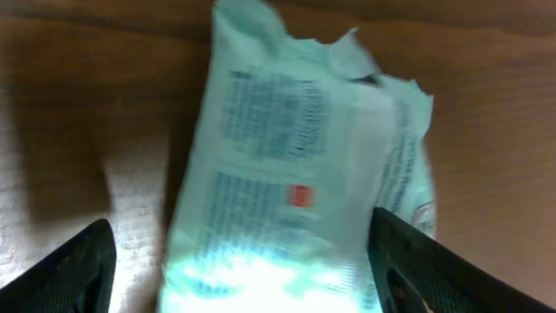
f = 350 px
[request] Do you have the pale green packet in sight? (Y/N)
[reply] Y.
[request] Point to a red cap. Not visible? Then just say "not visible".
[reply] not visible
